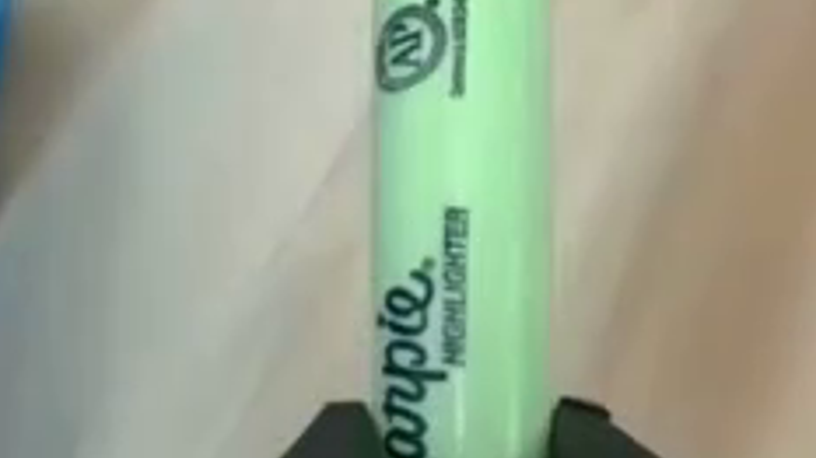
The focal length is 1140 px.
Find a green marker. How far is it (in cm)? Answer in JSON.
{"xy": [460, 274], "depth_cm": 10.0}
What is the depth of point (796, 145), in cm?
19.7
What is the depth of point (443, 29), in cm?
10.6
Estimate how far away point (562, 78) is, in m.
0.198
